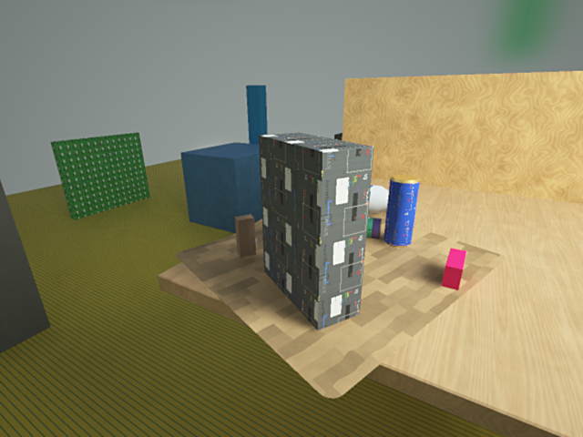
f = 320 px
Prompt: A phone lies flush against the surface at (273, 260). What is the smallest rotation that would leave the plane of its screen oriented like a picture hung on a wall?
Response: Around 0 deg

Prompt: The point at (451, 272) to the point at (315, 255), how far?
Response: Around 24 centimeters

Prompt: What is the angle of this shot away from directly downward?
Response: Around 69 deg

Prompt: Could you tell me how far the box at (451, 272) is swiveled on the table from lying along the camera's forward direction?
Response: Around 31 deg

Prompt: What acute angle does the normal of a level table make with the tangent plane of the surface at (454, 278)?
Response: Around 0 deg

